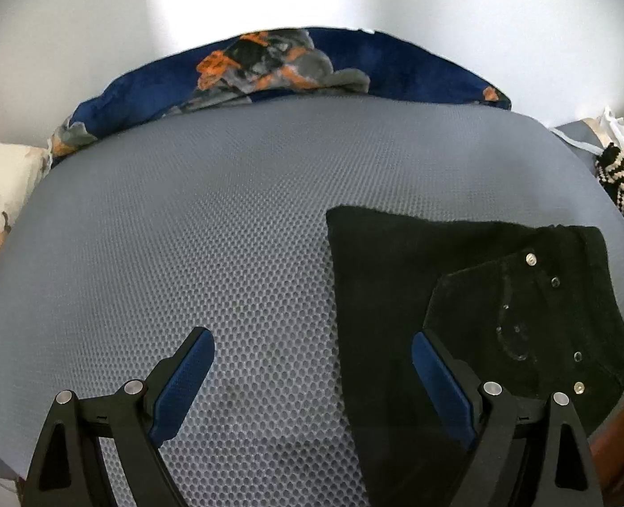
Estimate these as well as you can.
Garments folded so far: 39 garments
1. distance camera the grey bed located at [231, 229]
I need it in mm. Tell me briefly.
The camera is 242 mm from the grey bed located at [231, 229].
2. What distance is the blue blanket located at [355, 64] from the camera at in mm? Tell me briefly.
368 mm, roughly.
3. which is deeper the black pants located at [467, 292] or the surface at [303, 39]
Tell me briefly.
It would be the surface at [303, 39].
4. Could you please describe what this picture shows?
The picture shows a folded dark garment with metal buttons lying on a grey mesh-textured surface, with a blue, grey and orange patterned fabric along the far edge and two gripper fingers with blue pads in the foreground.
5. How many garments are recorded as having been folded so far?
The record states that 39 garments have been folded so far.
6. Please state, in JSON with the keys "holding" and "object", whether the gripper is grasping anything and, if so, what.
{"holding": false, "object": null}
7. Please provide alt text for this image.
A robotic gripper is positioned above a grey padded surface on which a dark garment lies.
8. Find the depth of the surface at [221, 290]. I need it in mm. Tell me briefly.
205 mm or so.
